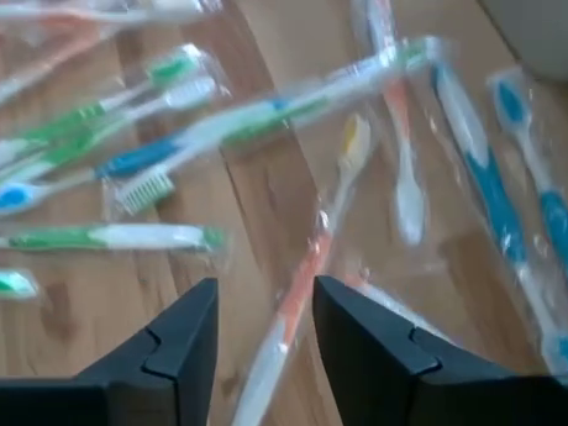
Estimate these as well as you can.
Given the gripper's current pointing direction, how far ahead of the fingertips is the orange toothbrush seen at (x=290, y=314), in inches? 3 inches
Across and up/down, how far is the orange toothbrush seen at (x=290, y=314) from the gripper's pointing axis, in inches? 1 inch to the right, 2 inches down
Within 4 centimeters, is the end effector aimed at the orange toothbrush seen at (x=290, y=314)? No
